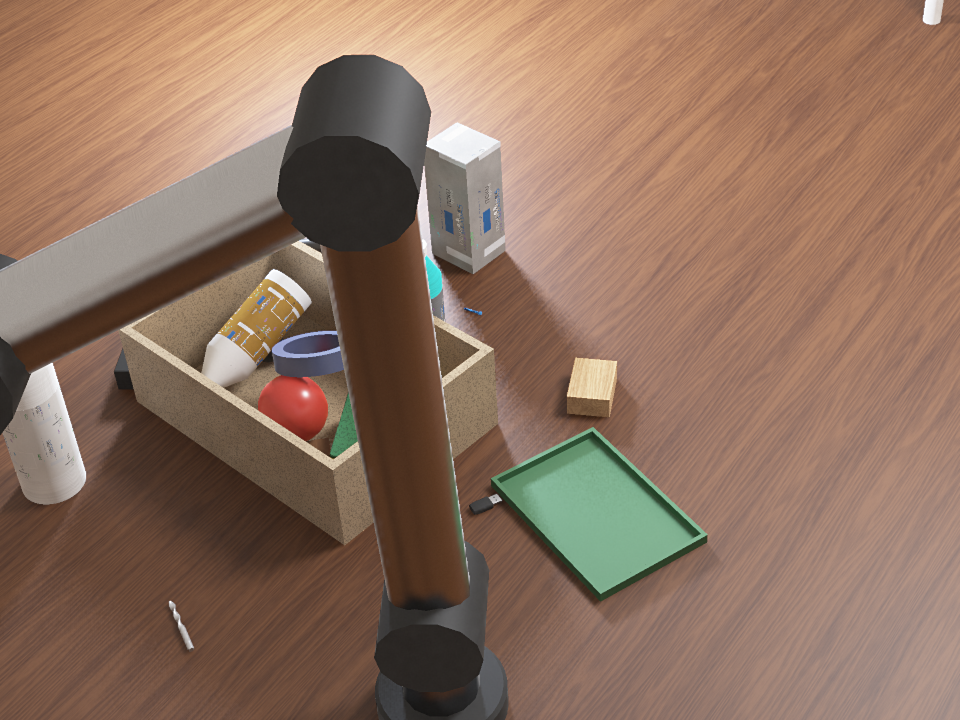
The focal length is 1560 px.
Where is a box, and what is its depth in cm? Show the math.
Location: (465, 197)
Opposite edges: (460, 124), (468, 271)
Size in the image = √((468 − 460)² + (271 − 124)²) = 147 px
Actual size ≈ 20.0 cm
Distance = focal length × actual size / size in the image = 1560 × 20.0 / 147 = 212.2 cm
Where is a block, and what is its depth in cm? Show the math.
Location: (592, 387)
Opposite edges: (569, 385), (614, 389)
Size in the image = √((614 − 569)² + (389 − 385)²) = 45 px
Actual size ≈ 5.5 cm
Distance = focal length × actual size / size in the image = 1560 × 5.5 / 45 = 190.7 cm
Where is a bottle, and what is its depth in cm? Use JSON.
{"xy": [254, 329], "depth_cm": 191.8}
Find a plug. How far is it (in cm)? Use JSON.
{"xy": [484, 504], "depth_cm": 179.1}
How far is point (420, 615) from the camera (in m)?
1.429
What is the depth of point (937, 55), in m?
2.503
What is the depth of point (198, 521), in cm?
180.5
